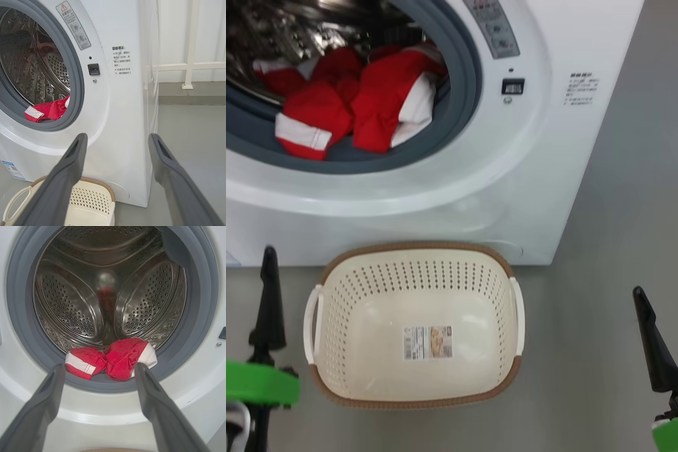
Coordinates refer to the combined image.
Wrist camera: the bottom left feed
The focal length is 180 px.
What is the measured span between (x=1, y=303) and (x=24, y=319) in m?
0.041

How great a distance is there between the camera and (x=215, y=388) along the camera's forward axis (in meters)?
0.353

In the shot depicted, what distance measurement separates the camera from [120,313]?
2.173 ft

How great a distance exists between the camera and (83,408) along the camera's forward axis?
380 mm

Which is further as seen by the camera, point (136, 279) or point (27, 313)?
point (136, 279)

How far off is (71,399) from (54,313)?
1.329 feet

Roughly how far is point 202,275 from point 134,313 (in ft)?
1.298

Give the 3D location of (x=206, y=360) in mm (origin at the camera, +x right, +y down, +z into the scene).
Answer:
(178, 41, 343)

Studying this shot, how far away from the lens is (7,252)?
24.2 centimetres

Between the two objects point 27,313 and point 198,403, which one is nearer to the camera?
point 27,313

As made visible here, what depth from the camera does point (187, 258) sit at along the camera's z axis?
0.281 metres

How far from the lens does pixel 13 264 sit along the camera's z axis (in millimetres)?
248

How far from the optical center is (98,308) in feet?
2.181

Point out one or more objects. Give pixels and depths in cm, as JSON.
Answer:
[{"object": "perforated steel drum", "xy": [70, 297], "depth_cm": 65.0}]

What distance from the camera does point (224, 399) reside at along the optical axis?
369mm

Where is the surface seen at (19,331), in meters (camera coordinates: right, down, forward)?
(-0.161, -0.013, 0.292)

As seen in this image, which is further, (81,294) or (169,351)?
(81,294)

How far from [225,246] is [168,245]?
0.254 ft
